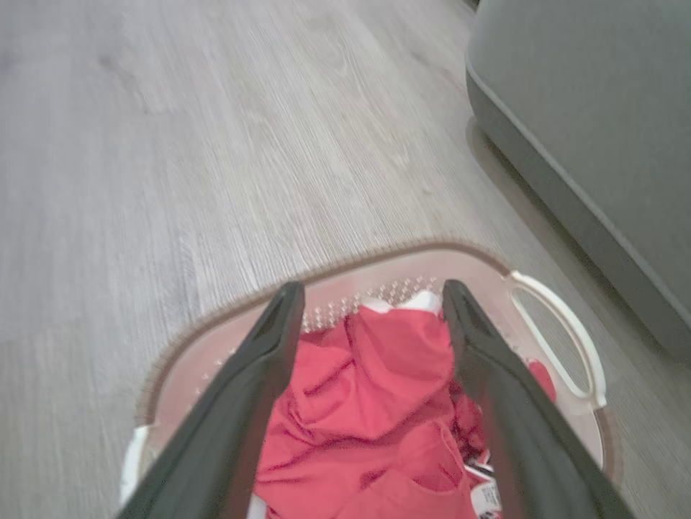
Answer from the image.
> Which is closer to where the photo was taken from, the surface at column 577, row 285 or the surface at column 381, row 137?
Between the surface at column 577, row 285 and the surface at column 381, row 137, the lens is nearest to the surface at column 577, row 285.
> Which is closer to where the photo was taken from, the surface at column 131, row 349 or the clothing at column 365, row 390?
Between the surface at column 131, row 349 and the clothing at column 365, row 390, the lens is nearest to the clothing at column 365, row 390.
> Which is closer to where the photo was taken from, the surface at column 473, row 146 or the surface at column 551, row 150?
Between the surface at column 473, row 146 and the surface at column 551, row 150, the lens is nearest to the surface at column 551, row 150.
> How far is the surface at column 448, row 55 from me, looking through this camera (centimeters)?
The distance between the camera and the surface at column 448, row 55 comes out to 69.5 centimeters.
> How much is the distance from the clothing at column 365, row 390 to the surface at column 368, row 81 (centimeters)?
The vector from the clothing at column 365, row 390 to the surface at column 368, row 81 has a length of 56.3 centimeters.
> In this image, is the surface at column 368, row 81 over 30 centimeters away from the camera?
Yes.
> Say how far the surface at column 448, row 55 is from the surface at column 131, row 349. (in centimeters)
As the crow flies, the surface at column 448, row 55 to the surface at column 131, row 349 is 74.4 centimeters.
